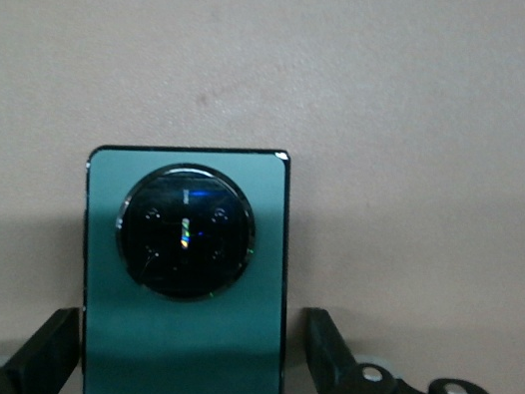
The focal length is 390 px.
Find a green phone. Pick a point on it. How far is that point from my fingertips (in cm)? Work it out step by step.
Where the fingertips would meet: at (193, 318), depth: about 16.4 cm
Green phone: at (186, 177), depth: about 12.4 cm
Ahead = object depth - fingertip depth = 12.4 - 16.4 = -4.0 cm
Right of the fingertips: about 0.0 cm
Down from the fingertips: about -6.1 cm
Total distance = sqrt(ahead^2 + right^2 + down^2) = sqrt((-4.0)^2 + 0.0^2 + (-6.1)^2) = 7.3 cm
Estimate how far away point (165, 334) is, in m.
0.13
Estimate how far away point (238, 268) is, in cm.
12.5
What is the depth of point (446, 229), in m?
0.14
